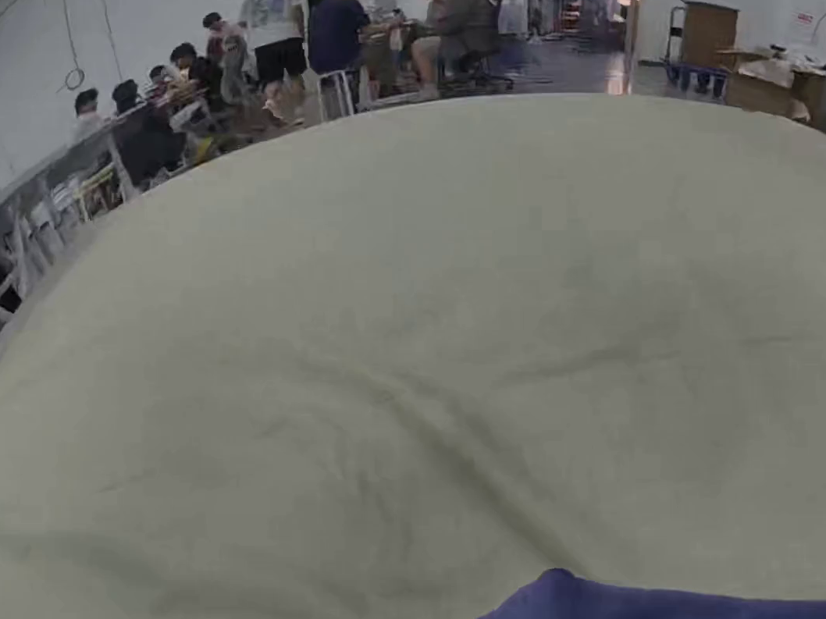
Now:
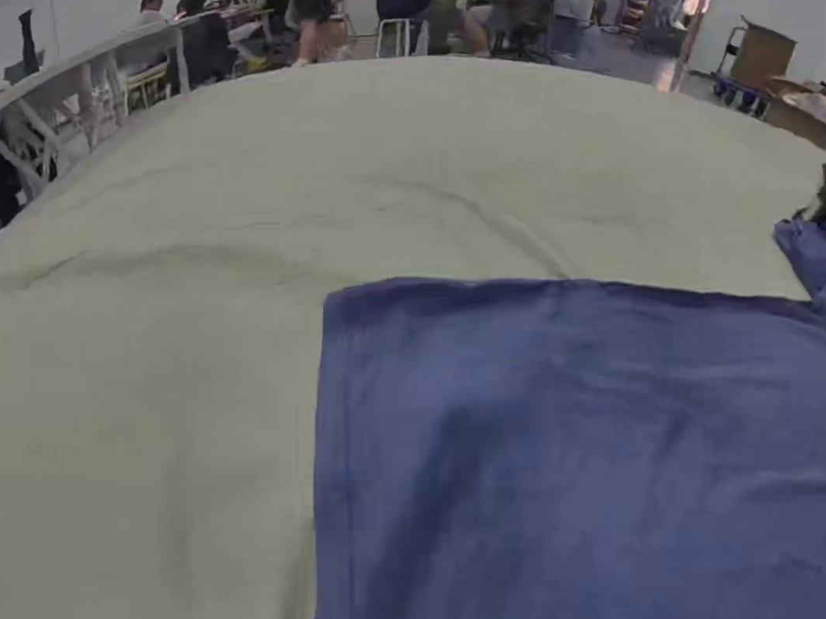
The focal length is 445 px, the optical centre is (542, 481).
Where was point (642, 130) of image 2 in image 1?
[595, 169]
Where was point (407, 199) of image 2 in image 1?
[281, 412]
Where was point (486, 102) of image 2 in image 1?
[398, 179]
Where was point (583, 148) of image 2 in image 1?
[519, 227]
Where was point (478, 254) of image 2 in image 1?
[373, 522]
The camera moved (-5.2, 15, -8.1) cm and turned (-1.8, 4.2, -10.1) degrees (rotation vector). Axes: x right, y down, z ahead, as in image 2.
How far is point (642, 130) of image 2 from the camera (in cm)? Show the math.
In image 1: (595, 169)
Lens distortion: too large to triangulate
Depth: about 51.0 cm
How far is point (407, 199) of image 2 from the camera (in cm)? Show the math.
In image 1: (281, 412)
Lens distortion: too large to triangulate
Depth: about 30.0 cm
